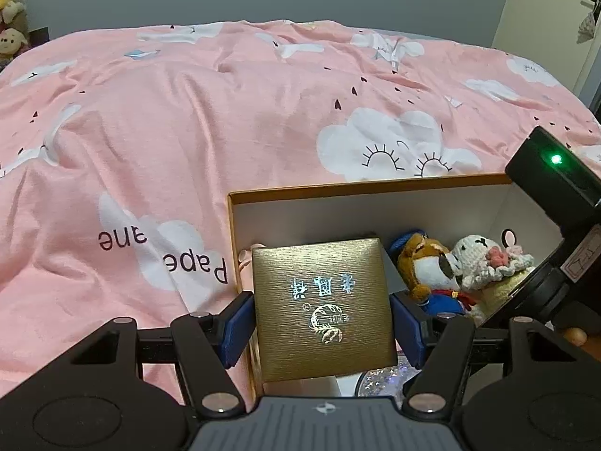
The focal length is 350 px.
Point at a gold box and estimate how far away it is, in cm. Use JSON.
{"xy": [322, 297], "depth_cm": 13.8}
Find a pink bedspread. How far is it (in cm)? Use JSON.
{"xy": [93, 167], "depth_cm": 28.3}
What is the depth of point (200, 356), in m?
0.078
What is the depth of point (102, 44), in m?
0.614
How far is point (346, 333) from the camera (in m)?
0.133
